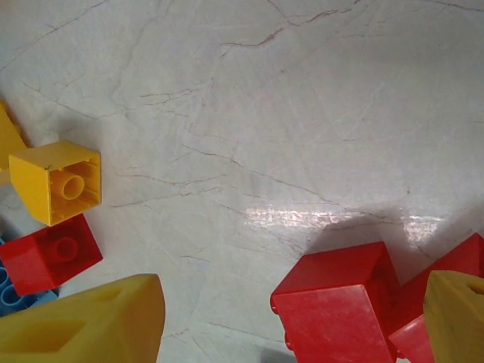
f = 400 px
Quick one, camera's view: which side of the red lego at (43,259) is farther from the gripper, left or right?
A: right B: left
B

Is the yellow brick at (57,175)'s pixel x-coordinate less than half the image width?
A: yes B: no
A

